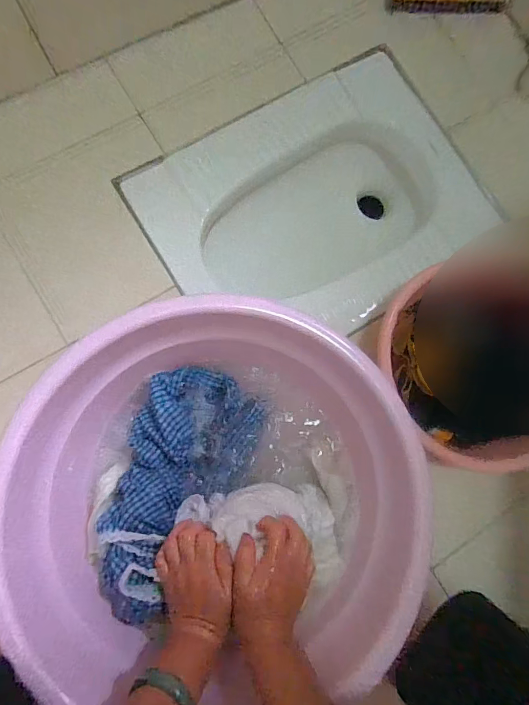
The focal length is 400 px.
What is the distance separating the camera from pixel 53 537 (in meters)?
0.466

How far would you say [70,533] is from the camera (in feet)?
1.608

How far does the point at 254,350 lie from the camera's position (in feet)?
1.934

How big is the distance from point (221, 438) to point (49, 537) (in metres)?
0.233

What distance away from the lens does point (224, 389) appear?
1.890 feet

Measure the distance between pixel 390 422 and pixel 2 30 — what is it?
0.779m

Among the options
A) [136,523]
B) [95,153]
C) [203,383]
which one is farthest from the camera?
[95,153]

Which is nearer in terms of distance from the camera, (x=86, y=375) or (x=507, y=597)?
(x=86, y=375)

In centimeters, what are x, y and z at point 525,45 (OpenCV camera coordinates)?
(45.5, -53.4, 69.3)

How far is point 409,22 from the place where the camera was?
724 millimetres

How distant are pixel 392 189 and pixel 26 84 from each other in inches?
26.87

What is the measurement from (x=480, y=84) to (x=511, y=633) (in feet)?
2.899

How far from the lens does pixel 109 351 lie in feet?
1.495

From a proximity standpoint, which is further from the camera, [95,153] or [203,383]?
[95,153]

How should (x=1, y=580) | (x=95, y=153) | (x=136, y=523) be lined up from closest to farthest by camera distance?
(x=1, y=580)
(x=136, y=523)
(x=95, y=153)

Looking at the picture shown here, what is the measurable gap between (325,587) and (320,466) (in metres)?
0.150

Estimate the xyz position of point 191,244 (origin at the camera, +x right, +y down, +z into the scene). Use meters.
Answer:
(-0.122, -0.179, 0.659)

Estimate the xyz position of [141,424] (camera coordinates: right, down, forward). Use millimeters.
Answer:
(-168, 98, 545)

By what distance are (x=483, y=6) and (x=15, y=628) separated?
110.8 centimetres

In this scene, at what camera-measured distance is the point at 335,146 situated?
74.3cm

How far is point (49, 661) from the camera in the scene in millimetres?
401

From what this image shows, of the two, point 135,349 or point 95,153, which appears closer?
point 135,349

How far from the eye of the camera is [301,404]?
58.0cm
